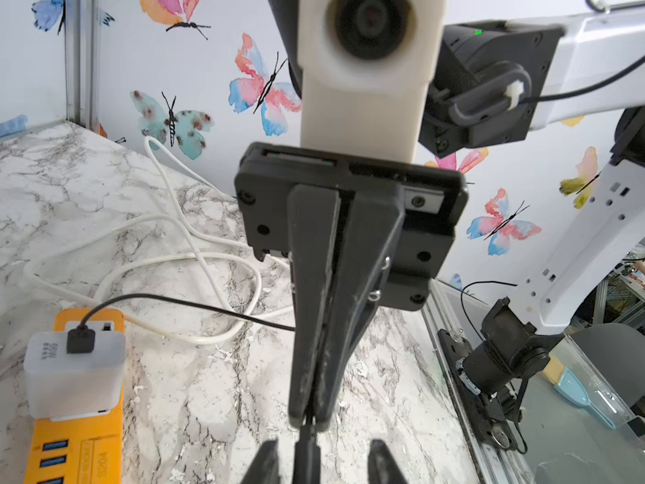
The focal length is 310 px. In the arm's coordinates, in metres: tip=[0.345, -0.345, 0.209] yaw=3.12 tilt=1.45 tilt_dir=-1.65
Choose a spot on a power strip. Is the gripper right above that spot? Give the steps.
Power strip: at (72, 471)
Where the gripper would land: below the image
Offset right in the image ≈ -0.099 m
Offset up in the image ≈ 0.046 m
Image right, in the arm's axes = (cos(yaw), sin(yaw)) = (cos(3.12), sin(3.12)) = (-1.000, 0.022)
Image up, in the arm's axes = (-sin(yaw), cos(yaw)) = (-0.022, -1.000)
Move = offset right × image right + offset up × image up = -0.099 × (-1.000, 0.022) + 0.046 × (-0.022, -1.000) = (0.098, -0.048) m
New position = tip + move = (0.345, -0.345) + (0.098, -0.048) = (0.443, -0.393) m
Length of the move = √(0.098² + (-0.048)²) = 0.109 m
Lined up (within 0.02 m)? 0.109 ≥ 0.02, so no
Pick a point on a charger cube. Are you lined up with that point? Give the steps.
Charger cube: at (74, 374)
Where the gripper would land: below the image
Offset right in the image ≈ -0.115 m
Offset up in the image ≈ 0.076 m
Image right, in the arm's axes = (cos(yaw), sin(yaw)) = (cos(3.12), sin(3.12)) = (-1.000, 0.022)
Image up, in the arm's axes = (-sin(yaw), cos(yaw)) = (-0.022, -1.000)
Move = offset right × image right + offset up × image up = -0.115 × (-1.000, 0.022) + 0.076 × (-0.022, -1.000) = (0.113, -0.079) m
New position = tip + move = (0.345, -0.345) + (0.113, -0.079) = (0.458, -0.424) m
Length of the move = √(0.113² + (-0.079)²) = 0.138 m
Lined up (within 0.02 m)? 0.138 ≥ 0.02, so no
